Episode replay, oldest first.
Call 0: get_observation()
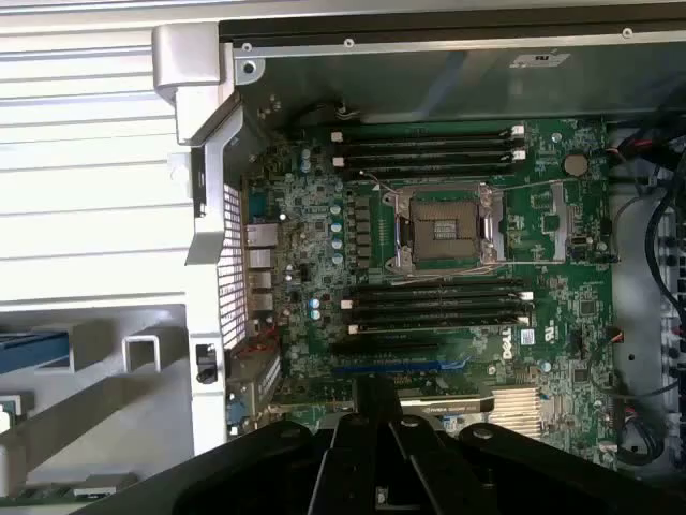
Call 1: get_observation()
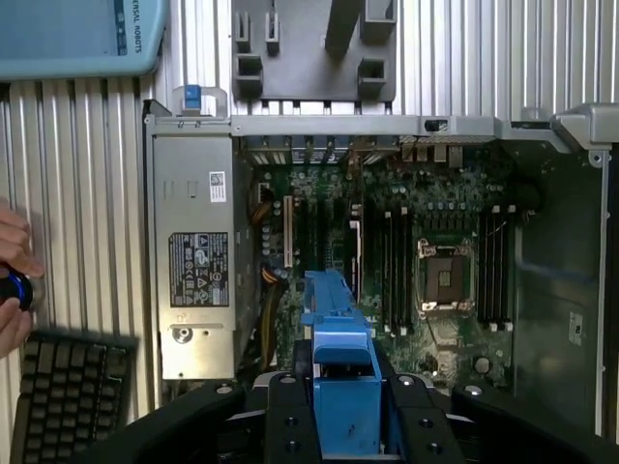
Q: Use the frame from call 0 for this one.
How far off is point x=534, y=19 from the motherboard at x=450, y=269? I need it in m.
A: 0.20 metres.
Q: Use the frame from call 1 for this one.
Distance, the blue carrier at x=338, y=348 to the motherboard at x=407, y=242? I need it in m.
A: 0.37 metres.
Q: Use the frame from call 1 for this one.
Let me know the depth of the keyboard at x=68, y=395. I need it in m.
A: 0.46 metres.
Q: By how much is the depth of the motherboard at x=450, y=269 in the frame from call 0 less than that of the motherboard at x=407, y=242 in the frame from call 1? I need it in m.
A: 0.12 metres.
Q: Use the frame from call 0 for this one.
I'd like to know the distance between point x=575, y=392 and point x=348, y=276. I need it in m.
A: 0.22 metres.
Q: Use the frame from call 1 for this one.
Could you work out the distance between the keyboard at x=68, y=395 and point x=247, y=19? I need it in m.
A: 0.51 metres.
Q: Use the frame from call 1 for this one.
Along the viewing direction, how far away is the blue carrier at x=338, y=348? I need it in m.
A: 0.12 metres.
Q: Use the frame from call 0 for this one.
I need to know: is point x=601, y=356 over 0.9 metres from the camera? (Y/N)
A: N.
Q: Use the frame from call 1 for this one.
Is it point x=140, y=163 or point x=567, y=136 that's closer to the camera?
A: Point x=567, y=136.
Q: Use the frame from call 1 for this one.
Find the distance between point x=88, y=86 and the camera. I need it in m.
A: 0.47 metres.
